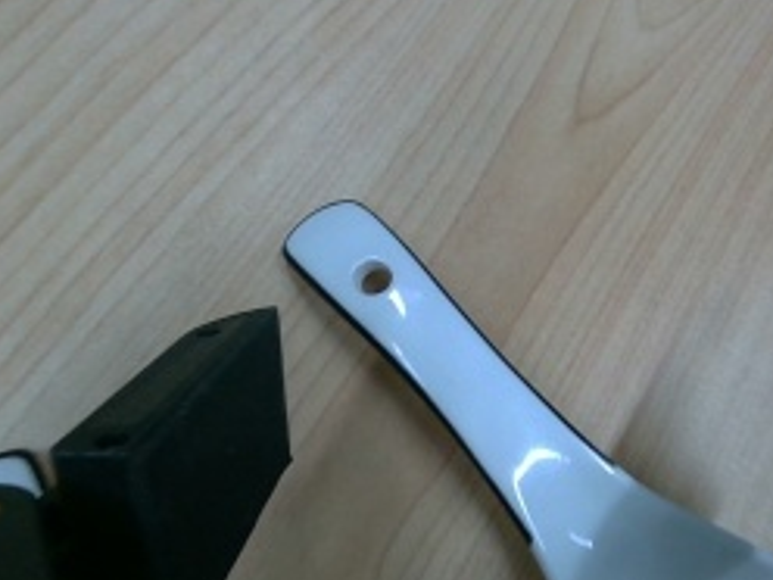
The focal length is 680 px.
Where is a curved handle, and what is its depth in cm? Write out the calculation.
Location: (347, 254)
Endpoints: (306, 220), (582, 512)
Span in the image = sqrt((582 - 306)^2 + (512 - 220)^2) = 402 px
Real span: about 7.0 cm
Depth = focal length * real span / span in the image = 680 * 7.0 / 402 = 11.8 cm
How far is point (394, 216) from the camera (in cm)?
13.0
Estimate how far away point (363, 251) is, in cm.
11.8
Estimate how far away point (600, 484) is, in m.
0.107
